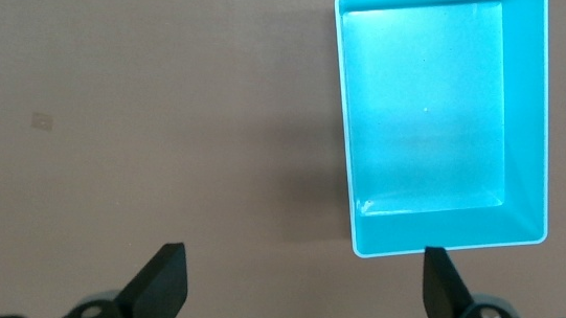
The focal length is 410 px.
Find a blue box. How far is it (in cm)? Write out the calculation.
Position in the image: (445, 61)
Endpoints: (344, 124), (547, 109)
Apparent span = √((547 − 344)² + (124 − 109)²) = 204 px
True span ≈ 25.7 cm
Depth = focal length × true span ÷ apparent span = 410 × 25.7 ÷ 204 = 51.7 cm
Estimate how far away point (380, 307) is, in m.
0.614
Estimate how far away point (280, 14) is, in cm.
55.4
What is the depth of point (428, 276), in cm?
14.0
